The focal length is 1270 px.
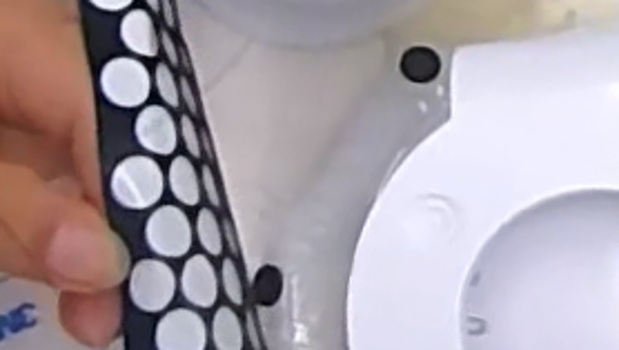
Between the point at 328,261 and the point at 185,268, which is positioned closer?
the point at 185,268

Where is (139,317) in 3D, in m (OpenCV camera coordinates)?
(-0.032, 0.027, 0.236)

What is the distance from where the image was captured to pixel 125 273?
0.777ft

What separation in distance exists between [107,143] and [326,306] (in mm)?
92

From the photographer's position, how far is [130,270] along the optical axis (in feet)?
0.77

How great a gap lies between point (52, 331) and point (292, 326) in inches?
2.34

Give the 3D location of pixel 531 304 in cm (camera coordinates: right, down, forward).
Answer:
(4.2, 2.4, 25.0)

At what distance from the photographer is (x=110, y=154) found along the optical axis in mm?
236

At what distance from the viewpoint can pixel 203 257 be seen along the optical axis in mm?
241

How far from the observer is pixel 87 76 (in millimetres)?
236

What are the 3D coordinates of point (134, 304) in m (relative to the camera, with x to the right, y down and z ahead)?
(-0.032, 0.024, 0.236)

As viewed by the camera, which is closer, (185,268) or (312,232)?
(185,268)

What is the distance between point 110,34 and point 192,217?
38 millimetres

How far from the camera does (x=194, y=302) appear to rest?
236mm

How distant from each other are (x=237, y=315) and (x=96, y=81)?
0.05 meters

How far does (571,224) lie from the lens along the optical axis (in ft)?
0.82

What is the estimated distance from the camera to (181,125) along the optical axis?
0.24 metres

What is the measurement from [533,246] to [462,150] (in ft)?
0.09

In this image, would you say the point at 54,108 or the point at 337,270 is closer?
the point at 54,108

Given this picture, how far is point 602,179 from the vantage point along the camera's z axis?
9.00 inches
